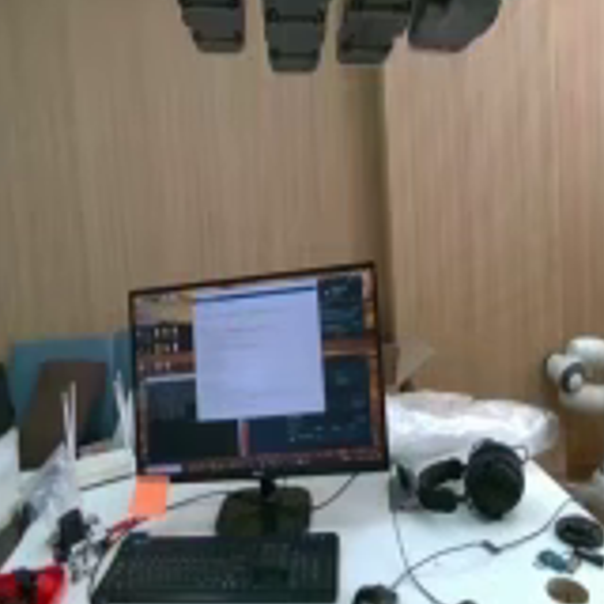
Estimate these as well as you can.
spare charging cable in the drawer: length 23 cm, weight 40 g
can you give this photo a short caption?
cluttered desk with monitor and headphones
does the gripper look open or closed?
it looks open, with gaps between the dark fingers at the top.
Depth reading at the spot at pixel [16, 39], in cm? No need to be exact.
264
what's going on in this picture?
a black monitor and keyboard sit on a cluttered white desk with headphones and cables, in front of a wood-panelled wall, with dark gripper fingers poking in at the top.
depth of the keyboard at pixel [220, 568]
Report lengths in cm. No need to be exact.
96
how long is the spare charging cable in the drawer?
the spare charging cable is 23 cm long.
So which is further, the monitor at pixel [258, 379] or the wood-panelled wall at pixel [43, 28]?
wood-panelled wall
